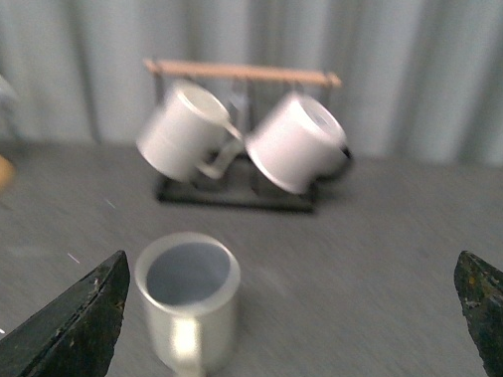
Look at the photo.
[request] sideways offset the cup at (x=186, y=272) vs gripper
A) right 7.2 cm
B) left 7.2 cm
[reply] B)
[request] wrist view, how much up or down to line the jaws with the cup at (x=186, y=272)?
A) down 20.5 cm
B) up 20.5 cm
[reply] A)
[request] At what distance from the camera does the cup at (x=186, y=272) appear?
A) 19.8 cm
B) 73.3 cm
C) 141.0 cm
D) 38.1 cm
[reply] D)
